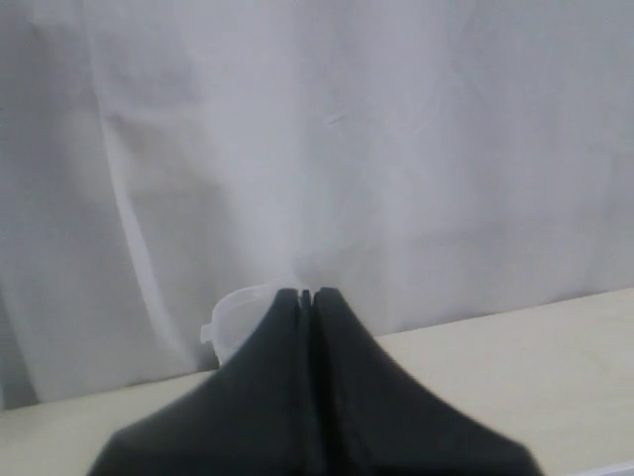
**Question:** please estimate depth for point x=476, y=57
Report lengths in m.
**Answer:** 0.464m

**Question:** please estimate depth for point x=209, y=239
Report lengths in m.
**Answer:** 0.469m

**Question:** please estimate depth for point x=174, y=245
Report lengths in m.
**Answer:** 0.463m

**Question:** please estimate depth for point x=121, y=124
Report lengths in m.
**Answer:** 0.401m

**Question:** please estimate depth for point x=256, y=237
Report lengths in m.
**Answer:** 0.482m

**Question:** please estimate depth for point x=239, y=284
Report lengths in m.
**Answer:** 0.501m

